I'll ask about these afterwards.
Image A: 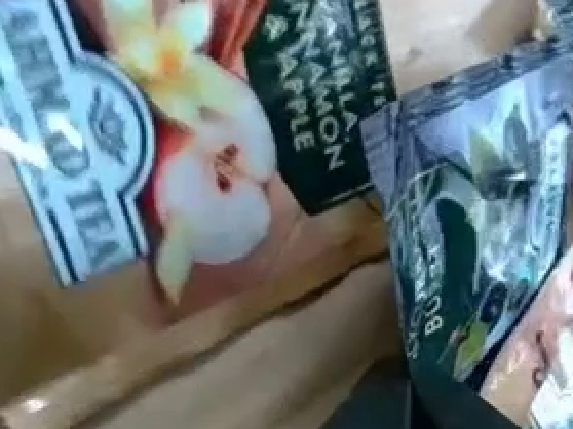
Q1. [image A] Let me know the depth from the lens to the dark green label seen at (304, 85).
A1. 10.4 cm.

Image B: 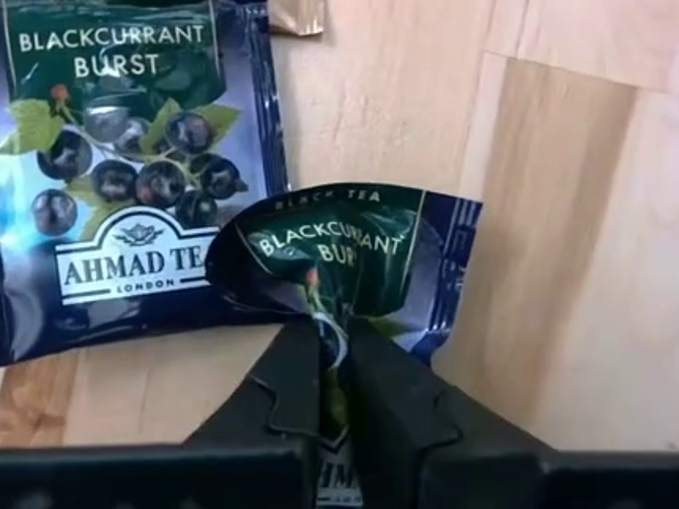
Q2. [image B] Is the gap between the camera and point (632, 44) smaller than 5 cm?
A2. No.

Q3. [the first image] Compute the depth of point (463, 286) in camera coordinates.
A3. 11.6 cm, roughly.

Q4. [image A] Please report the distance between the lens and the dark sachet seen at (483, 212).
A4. Roughly 12.0 cm from the viewpoint.

